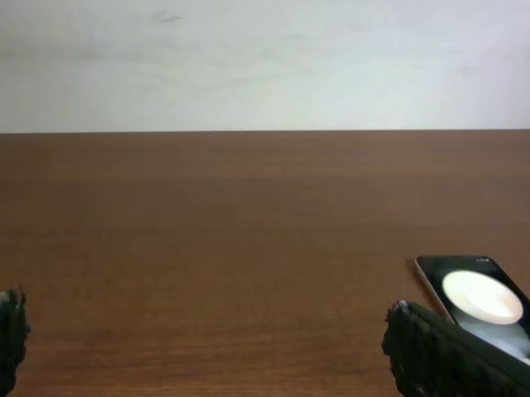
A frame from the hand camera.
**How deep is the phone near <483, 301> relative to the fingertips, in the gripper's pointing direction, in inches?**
6.6

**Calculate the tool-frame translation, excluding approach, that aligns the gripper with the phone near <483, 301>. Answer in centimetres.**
21.8 right and 15.2 down

